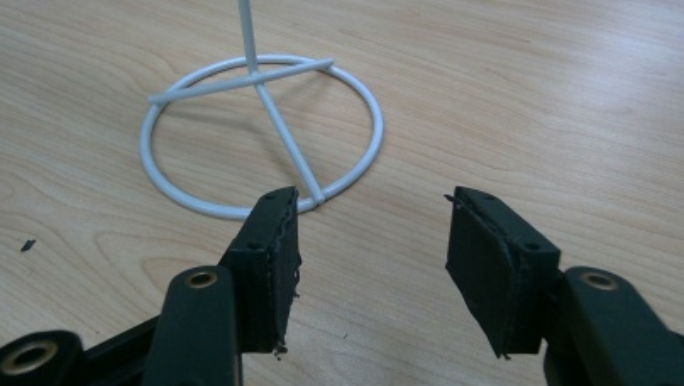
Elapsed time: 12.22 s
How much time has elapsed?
12.22 s have elapsed.
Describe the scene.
A white wire stand with a round base and crossed bars rests on a light wood-grain surface. Two black gripper fingers reach in from the bottom of the view, with an open gap between them. A small dark scrap lies on the surface at the left.
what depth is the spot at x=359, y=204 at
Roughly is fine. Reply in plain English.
Somewhere near 18 cm.
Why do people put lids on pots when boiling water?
A lid traps heat, so the water boils faster.
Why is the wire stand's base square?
The base isn't square; it's a round ring.
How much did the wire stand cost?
Can't tell from the photo.
